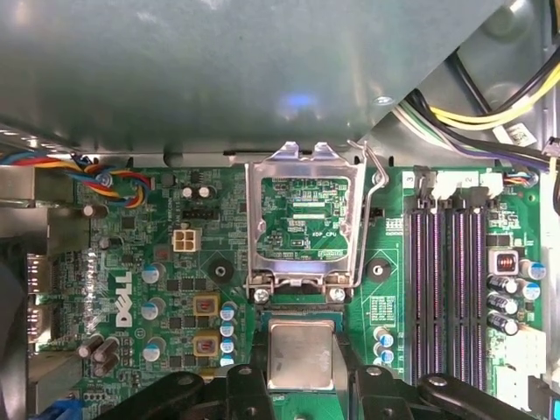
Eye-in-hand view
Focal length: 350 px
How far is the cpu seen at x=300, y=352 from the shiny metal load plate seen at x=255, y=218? Approx. 6.5 centimetres
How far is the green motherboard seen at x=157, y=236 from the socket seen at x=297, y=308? Approx. 7.4 centimetres
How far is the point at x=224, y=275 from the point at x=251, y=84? Approx. 10.2 centimetres
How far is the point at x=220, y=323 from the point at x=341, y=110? Approx. 11.2 centimetres
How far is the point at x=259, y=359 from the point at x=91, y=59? Approx. 10.8 centimetres
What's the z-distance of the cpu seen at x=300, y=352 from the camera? Approx. 15.7 centimetres
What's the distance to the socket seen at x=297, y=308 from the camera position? Approx. 16.1 centimetres
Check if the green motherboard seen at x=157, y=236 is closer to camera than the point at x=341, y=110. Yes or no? No
